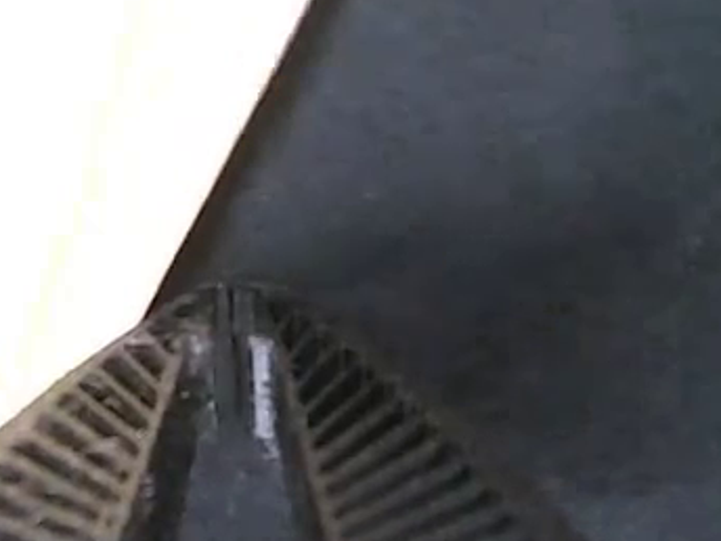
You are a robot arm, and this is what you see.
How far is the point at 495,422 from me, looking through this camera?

0.127 meters

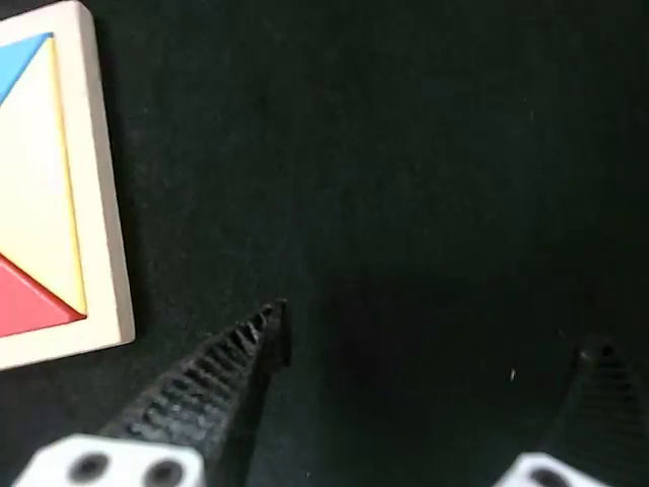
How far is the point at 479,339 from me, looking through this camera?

0.143 meters

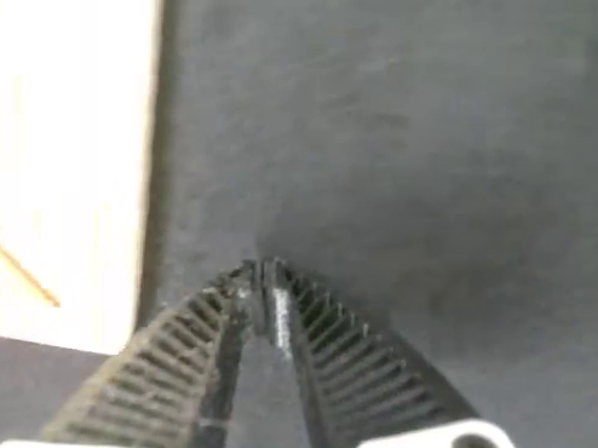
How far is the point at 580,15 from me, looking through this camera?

0.099 meters

